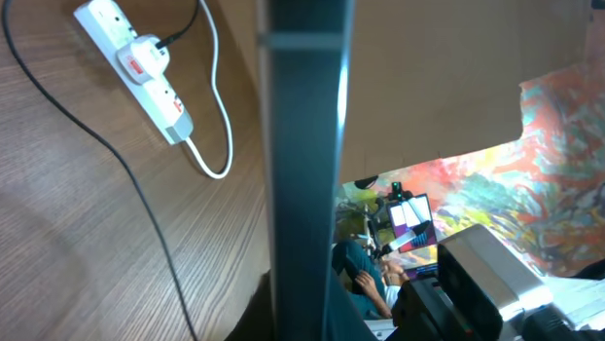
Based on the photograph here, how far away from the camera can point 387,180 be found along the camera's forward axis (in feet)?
8.029

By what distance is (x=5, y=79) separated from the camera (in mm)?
289

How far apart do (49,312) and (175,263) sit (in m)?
0.163

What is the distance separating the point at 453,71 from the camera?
76.3 cm

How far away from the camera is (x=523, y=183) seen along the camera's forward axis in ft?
7.934

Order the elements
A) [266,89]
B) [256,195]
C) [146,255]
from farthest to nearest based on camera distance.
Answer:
[256,195] > [146,255] > [266,89]

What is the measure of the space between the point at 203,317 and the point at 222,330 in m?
0.052

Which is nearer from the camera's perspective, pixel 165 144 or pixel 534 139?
pixel 165 144

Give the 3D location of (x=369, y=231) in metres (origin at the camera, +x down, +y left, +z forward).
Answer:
(0.430, -0.470, 2.229)

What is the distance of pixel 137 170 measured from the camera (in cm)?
40.8

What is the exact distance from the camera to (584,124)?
7.222 feet

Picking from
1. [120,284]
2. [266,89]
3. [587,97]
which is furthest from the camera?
[587,97]

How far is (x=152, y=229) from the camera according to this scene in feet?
1.337

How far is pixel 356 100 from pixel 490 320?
73.7 cm

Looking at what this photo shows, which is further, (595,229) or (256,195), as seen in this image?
(595,229)

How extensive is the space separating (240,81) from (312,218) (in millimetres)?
789

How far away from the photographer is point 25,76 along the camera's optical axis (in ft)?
1.006

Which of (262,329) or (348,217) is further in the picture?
(348,217)

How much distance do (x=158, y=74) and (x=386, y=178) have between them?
2201mm

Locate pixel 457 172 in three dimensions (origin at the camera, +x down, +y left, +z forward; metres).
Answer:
(0.019, -1.181, 2.397)

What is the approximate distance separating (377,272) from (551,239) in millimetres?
1798

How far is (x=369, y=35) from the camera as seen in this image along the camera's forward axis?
2.409 ft

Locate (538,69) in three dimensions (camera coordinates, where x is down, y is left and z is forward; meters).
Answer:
(-0.240, -0.563, 0.748)
